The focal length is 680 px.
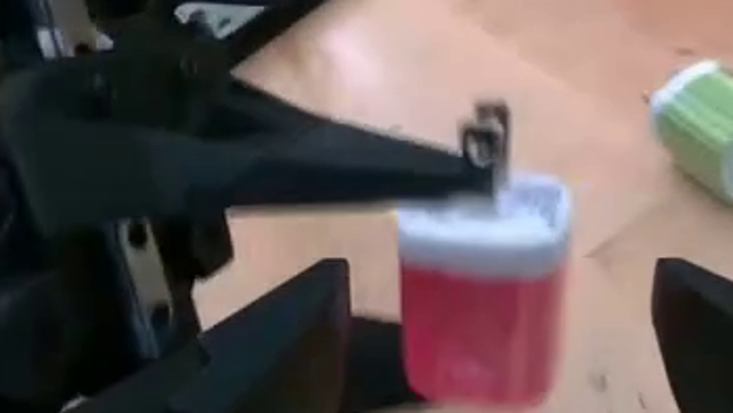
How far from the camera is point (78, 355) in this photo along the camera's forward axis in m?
0.146

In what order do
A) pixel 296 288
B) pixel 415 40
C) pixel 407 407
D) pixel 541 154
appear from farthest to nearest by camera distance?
pixel 415 40 > pixel 541 154 > pixel 407 407 > pixel 296 288

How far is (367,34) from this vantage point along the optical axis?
0.406 metres

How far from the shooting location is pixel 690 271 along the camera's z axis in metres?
0.095

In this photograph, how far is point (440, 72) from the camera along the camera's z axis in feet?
1.109

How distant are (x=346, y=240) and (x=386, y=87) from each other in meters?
0.102

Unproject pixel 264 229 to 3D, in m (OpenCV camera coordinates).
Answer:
(-0.047, 0.011, 0.331)

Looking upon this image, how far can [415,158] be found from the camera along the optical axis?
12.2 cm

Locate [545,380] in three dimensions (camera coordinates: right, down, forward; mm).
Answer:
(32, 31, 120)

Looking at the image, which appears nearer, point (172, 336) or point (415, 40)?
point (172, 336)

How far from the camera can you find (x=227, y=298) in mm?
310

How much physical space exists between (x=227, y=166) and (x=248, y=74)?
0.350 m

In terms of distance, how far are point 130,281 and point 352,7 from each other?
1.092ft

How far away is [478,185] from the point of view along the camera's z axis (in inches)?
4.70

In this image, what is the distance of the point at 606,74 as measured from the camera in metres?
0.271

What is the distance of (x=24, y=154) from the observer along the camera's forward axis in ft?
0.398

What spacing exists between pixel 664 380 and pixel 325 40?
312mm

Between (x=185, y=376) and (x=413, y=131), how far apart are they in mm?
255

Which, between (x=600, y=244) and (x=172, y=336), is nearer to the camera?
(x=172, y=336)

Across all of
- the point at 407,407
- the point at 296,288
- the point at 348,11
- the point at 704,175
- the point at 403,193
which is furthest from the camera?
the point at 348,11

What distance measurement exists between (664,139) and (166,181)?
0.158 meters

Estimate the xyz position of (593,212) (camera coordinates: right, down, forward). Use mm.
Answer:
(79, 2, 230)

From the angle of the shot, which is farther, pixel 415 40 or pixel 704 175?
pixel 415 40
